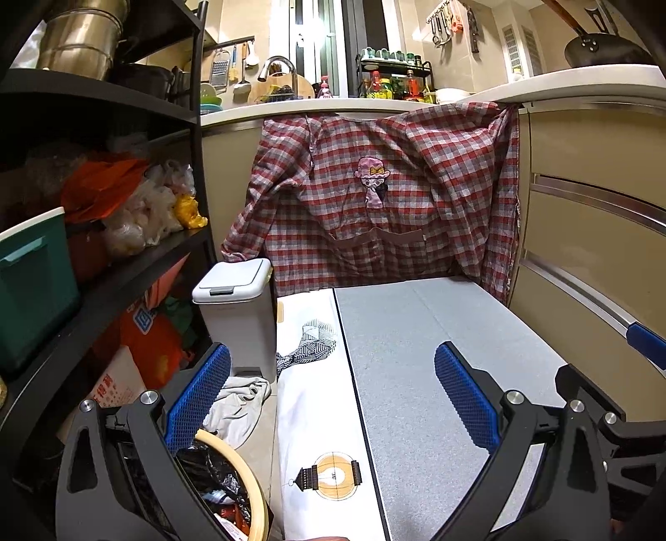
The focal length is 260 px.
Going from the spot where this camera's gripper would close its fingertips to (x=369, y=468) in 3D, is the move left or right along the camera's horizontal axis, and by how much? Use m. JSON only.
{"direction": "right", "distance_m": 0.040}

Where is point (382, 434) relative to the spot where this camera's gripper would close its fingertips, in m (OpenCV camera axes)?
(0.061, 0.169, 0.139)

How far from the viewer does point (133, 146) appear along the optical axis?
0.556 meters

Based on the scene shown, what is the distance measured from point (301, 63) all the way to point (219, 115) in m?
0.879

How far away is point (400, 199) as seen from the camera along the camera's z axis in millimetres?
663

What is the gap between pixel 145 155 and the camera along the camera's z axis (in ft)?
2.025

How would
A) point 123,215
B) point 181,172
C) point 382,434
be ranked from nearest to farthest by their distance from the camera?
point 382,434 < point 123,215 < point 181,172

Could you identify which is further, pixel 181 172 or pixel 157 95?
pixel 181 172

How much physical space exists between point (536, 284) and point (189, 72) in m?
1.135

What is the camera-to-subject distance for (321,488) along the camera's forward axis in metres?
0.202

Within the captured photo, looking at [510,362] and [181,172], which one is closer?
[510,362]

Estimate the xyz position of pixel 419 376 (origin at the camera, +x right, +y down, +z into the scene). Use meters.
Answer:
(0.132, 0.163, 0.358)

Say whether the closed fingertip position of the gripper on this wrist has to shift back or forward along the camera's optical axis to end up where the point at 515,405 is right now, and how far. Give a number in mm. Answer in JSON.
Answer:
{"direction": "back", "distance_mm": 73}

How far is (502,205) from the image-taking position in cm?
51.9

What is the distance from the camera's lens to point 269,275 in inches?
28.89

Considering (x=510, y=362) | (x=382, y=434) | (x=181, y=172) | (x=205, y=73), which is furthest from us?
(x=205, y=73)

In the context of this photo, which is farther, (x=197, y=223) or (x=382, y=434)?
(x=197, y=223)

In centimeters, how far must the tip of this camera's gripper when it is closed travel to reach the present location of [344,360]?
29.7

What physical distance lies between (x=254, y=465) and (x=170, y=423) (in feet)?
1.986

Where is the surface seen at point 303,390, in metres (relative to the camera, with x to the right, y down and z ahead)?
(-0.045, 0.178, 0.351)

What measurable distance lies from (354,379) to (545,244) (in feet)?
1.525

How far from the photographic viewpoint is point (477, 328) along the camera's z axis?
455mm

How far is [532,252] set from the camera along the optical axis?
1.446ft

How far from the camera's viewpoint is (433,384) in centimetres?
34.0

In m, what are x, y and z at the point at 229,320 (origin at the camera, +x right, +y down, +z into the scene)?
(-0.272, 0.129, 0.625)

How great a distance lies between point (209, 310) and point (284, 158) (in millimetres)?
468

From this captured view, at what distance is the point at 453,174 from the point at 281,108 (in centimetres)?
52.5
